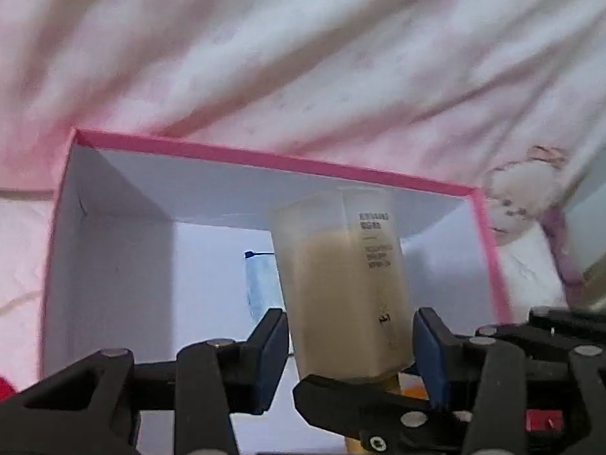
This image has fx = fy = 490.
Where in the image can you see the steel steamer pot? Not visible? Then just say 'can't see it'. can't see it
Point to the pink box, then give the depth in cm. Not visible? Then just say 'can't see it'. (492, 249), 34.0 centimetres
